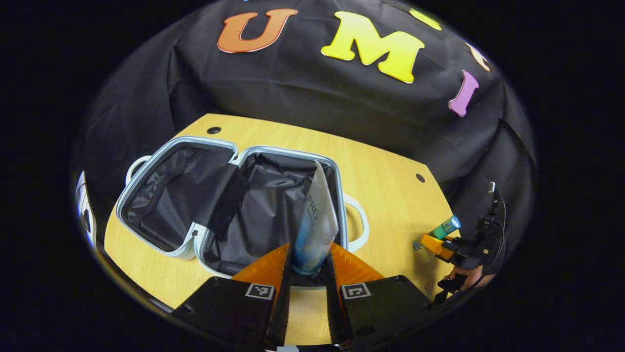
what is distance of point (217, 261) to the camera
(in centimeters)
Looks like 17.5 cm.
What's the spatial distance between point (374, 248) and point (237, 98)? (in centimeters)
approx 73.9 cm
What is the true 3D distance from point (208, 182) to point (217, 261)? (in centimeters)
roughly 17.2 cm
Point (374, 248) and point (255, 166): which of them is farther from the lens?
I'd go with point (255, 166).
Which one is farther, camera-wise: point (339, 70) or point (237, 98)?
The farther one is point (237, 98).
In this photo, does point (244, 105) lie less than 30 cm from the point the shot was taken from?
No
i need the depth for point (208, 182)
(in centimeters)
Its depth is about 25.9 cm.
